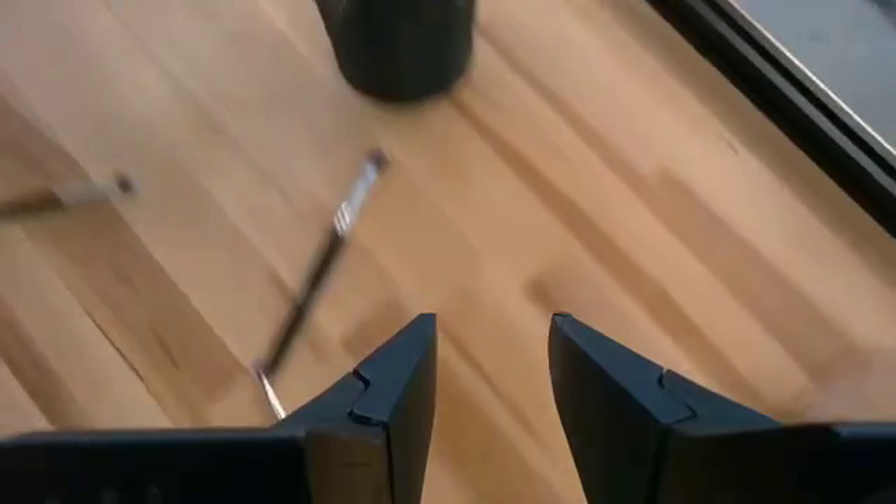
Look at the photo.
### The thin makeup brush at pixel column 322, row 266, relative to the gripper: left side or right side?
For the thin makeup brush at pixel column 322, row 266, it's left.

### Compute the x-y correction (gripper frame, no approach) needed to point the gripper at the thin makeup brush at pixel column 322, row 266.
In the end effector's frame, pointing the fingers straight at the thin makeup brush at pixel column 322, row 266 calls for a shift of 83 mm to the left and 37 mm down.

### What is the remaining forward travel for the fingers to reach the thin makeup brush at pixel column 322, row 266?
130 mm from the fingertips.

